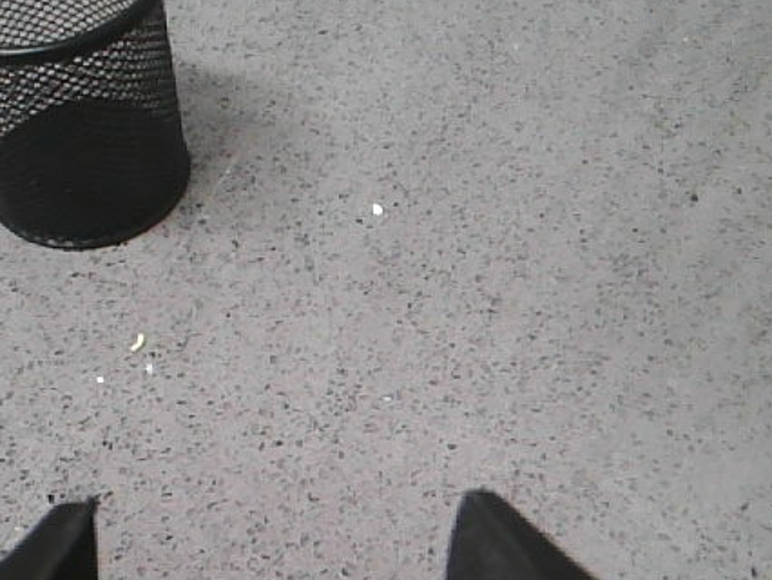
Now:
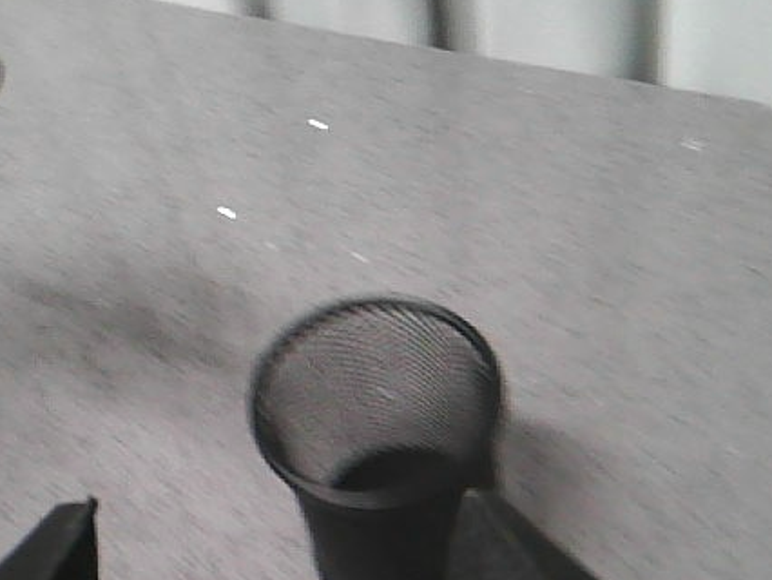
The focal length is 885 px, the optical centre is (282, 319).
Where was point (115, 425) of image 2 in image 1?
out of view
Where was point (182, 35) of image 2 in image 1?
out of view
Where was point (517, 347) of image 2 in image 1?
[195, 7]
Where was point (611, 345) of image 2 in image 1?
[284, 2]
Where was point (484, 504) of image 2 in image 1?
on the gripper
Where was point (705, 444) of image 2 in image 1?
[365, 77]
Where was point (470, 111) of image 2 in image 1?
out of view
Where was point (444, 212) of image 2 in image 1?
out of view
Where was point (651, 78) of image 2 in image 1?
out of view
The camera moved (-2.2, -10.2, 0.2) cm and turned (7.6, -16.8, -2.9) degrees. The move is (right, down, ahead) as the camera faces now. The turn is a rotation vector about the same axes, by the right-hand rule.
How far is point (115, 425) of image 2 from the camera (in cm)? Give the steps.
Same point in image 1: out of view, so can't triangulate
Depth ≈ 44.6 cm
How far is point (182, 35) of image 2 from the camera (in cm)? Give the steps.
Same point in image 1: out of view, so can't triangulate
Depth ≈ 69.9 cm
